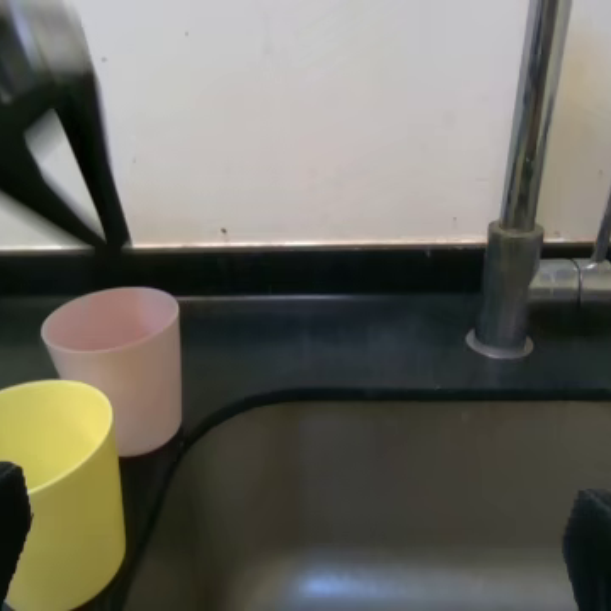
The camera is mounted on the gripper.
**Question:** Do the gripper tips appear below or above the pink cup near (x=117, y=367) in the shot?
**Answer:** below

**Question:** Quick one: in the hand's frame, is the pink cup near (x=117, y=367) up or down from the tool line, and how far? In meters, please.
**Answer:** down: 0.09 m

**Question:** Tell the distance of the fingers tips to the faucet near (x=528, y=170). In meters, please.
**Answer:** around 0.32 m

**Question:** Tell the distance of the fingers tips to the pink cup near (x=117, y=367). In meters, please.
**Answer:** around 0.22 m

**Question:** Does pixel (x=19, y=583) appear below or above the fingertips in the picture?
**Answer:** below

